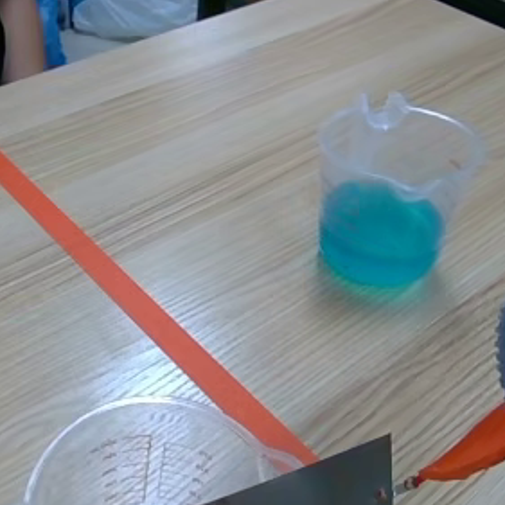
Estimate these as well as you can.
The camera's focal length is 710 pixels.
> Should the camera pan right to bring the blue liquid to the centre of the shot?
yes
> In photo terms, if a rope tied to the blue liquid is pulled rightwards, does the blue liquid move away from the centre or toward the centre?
away from the centre
